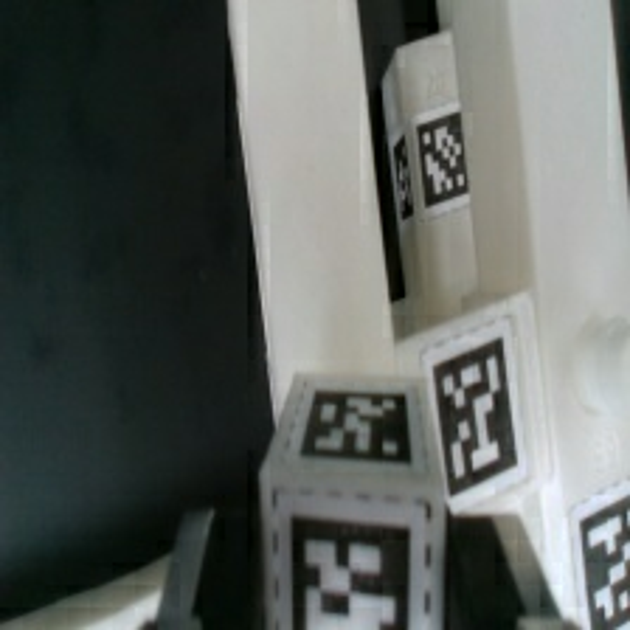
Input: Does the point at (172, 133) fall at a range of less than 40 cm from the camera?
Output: yep
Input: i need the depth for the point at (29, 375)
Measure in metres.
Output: I'd estimate 0.188 m.
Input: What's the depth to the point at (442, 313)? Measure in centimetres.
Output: Its depth is about 18.4 cm.
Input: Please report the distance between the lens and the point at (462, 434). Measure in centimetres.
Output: About 11.4 cm from the camera.
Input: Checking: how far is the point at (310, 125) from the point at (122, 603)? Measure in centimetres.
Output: I get 13.3 cm.
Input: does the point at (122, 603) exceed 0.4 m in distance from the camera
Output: nope
